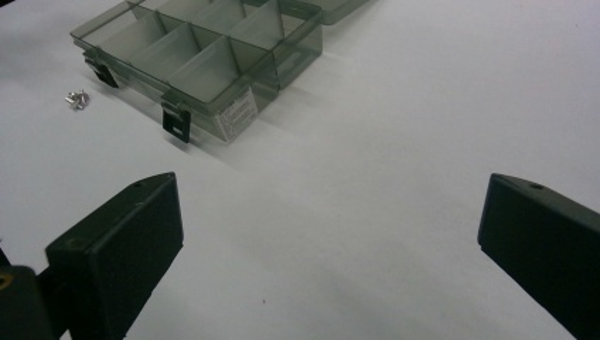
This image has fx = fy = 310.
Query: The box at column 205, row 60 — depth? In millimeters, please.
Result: 235 millimeters.
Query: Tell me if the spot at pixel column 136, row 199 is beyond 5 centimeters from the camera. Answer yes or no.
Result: Yes.
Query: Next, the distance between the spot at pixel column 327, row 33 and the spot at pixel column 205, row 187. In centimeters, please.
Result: 18.9 centimeters.
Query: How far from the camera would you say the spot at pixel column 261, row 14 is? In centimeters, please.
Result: 26.0 centimeters.
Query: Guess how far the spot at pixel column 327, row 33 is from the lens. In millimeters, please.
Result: 295 millimeters.
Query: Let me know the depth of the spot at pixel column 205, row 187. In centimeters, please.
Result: 21.3 centimeters.
